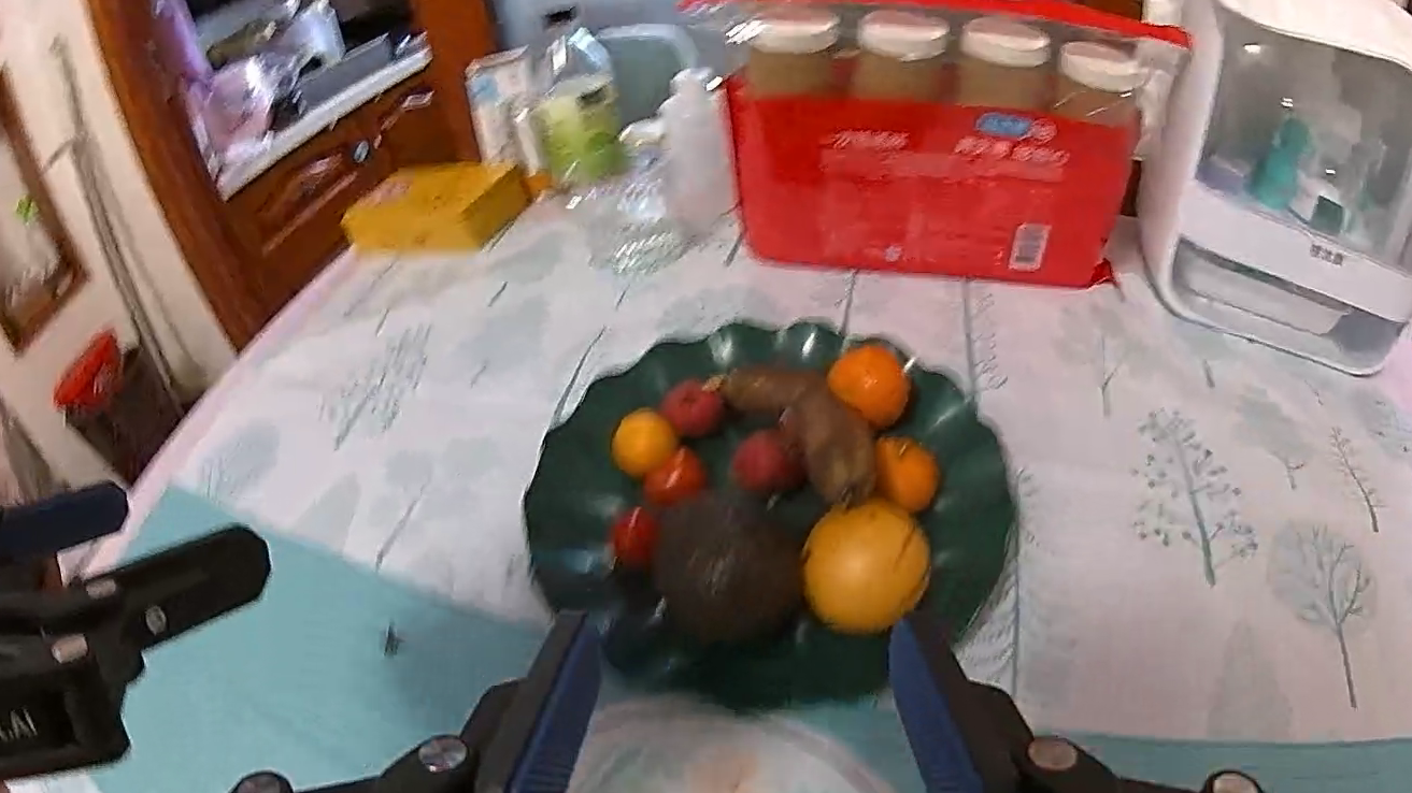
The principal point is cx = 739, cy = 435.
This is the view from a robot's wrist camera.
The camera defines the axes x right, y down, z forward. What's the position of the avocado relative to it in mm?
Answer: (-7, 45, 252)
